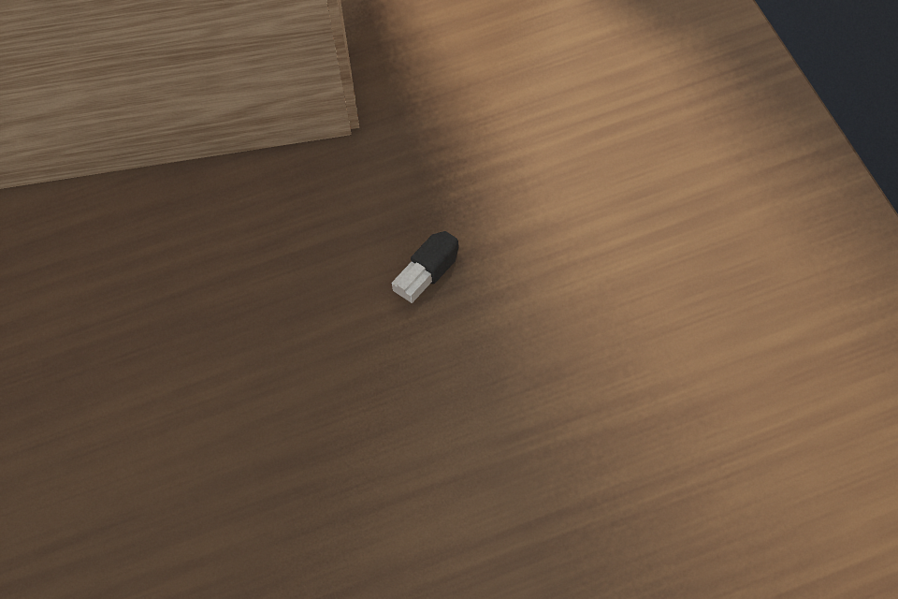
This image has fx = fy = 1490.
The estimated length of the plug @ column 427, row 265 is 1.5 inches.
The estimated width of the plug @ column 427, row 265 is 0.6 inches.
